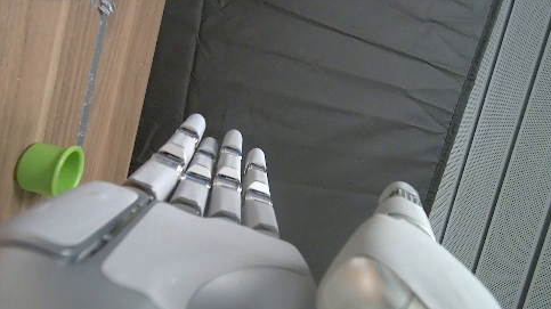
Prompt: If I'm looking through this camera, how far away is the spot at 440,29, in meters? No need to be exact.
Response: Depth: 0.72 m.

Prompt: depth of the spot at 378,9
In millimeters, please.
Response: Estimated at 665 mm.

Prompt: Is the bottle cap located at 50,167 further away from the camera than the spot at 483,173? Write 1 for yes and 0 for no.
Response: 0

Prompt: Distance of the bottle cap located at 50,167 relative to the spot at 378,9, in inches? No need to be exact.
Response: I'd say 29 in.

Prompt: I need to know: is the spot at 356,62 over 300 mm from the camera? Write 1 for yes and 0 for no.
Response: 1

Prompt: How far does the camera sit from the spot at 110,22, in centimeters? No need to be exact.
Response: That's 31 cm.

